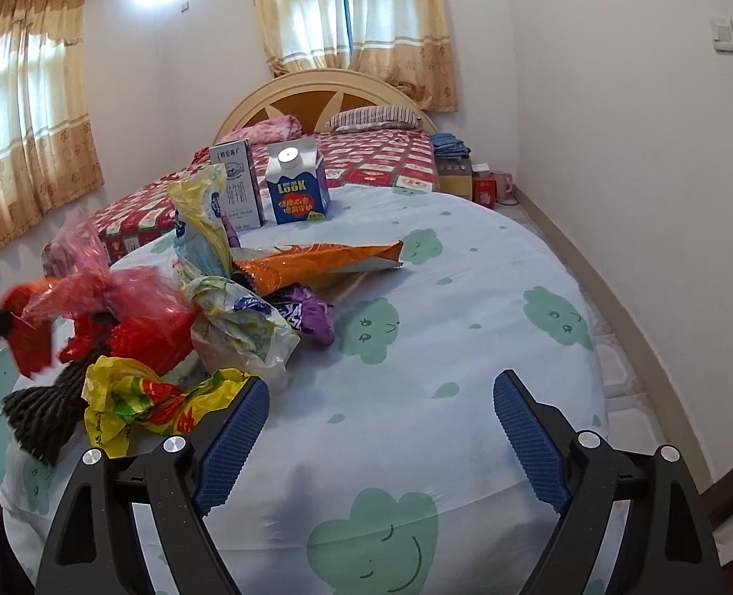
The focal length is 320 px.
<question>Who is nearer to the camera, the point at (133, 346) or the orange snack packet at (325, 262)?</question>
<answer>the point at (133, 346)</answer>
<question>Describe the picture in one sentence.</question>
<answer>A two-fingered gripper reaches over a white cloth with green smiling cloud shapes, where crumpled wrappers, plastic bags and two cartons sit in front of a bed with a red patterned cover.</answer>
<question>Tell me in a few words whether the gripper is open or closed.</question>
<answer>It is open.</answer>
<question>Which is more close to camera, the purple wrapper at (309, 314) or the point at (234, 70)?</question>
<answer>the purple wrapper at (309, 314)</answer>
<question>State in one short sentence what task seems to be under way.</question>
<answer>The gripper seems to be clearing up used wrappers and plastic bags.</answer>
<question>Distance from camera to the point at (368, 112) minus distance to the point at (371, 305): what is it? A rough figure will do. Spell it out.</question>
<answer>one hundred seventy-four centimetres</answer>
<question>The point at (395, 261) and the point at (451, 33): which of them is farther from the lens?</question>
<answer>the point at (451, 33)</answer>
